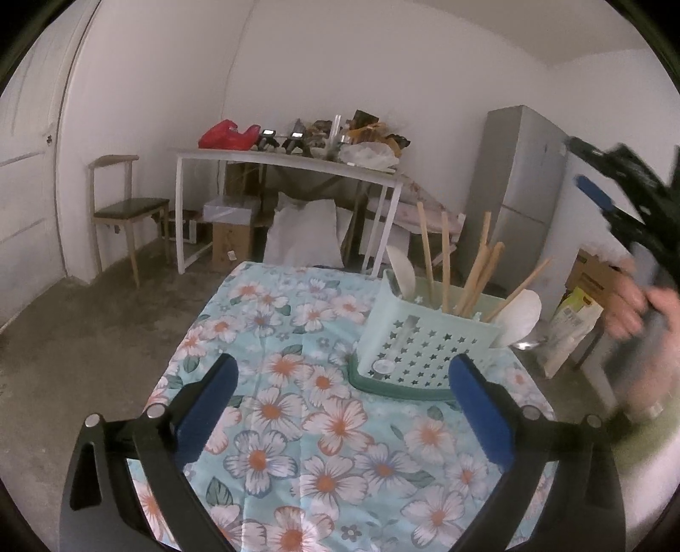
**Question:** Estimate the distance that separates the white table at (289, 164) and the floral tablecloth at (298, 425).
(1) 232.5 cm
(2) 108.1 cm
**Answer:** (2) 108.1 cm

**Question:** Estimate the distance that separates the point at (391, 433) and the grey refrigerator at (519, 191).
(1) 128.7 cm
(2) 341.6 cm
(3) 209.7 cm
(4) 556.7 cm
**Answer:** (3) 209.7 cm

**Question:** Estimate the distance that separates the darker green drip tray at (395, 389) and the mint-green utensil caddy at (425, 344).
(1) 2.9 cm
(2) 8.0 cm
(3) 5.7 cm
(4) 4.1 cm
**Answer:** (2) 8.0 cm

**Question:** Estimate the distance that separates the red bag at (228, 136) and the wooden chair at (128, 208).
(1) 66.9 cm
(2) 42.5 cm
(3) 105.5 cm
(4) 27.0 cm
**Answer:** (1) 66.9 cm

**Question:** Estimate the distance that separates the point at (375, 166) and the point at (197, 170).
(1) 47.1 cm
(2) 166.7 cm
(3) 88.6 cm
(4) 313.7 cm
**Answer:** (2) 166.7 cm

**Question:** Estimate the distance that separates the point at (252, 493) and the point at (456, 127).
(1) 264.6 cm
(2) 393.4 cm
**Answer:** (1) 264.6 cm

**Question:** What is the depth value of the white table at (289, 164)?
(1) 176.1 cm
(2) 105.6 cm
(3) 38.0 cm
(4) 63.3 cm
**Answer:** (2) 105.6 cm

